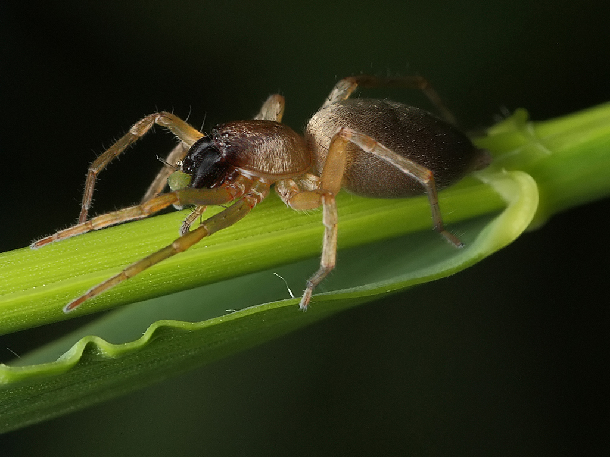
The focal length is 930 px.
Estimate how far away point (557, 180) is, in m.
0.023
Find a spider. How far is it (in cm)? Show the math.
Pixel: (291, 166)
Edges: (31, 247), (463, 133)
Apparent size = sqrt((463 - 31)**2 + (247 - 133)**2) = 447 px
Actual size ~ 1.1 cm
Distance from the camera = focal length * actual size / apparent size = 930 * 1.1 / 447 = 2.3 cm
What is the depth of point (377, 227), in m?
0.022
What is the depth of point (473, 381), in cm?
2.7
